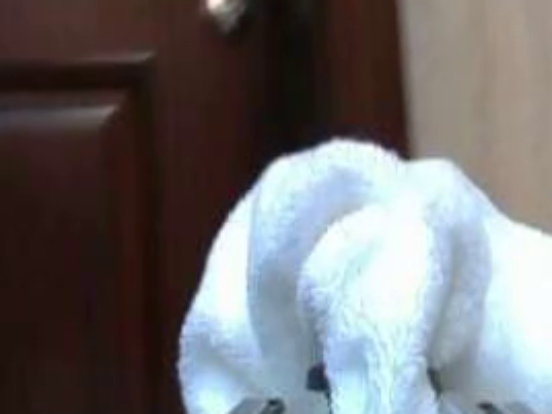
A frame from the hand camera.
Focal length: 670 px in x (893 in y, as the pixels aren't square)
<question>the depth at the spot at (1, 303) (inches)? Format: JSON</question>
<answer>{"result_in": 22.8}</answer>
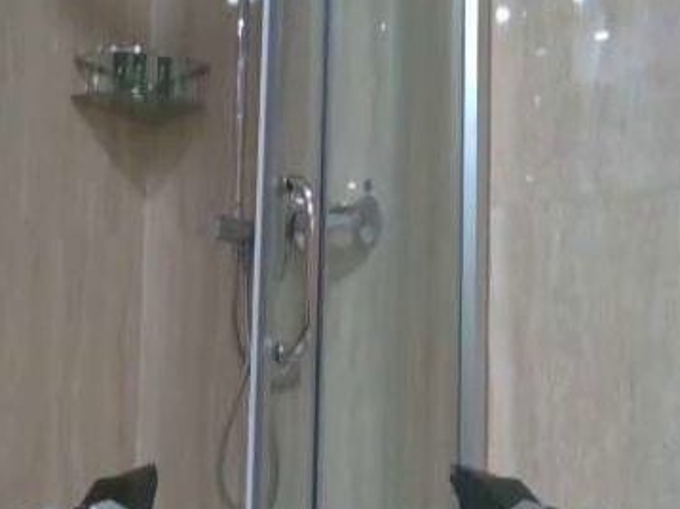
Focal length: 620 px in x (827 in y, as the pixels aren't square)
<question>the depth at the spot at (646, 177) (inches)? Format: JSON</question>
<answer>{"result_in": 34.9}</answer>
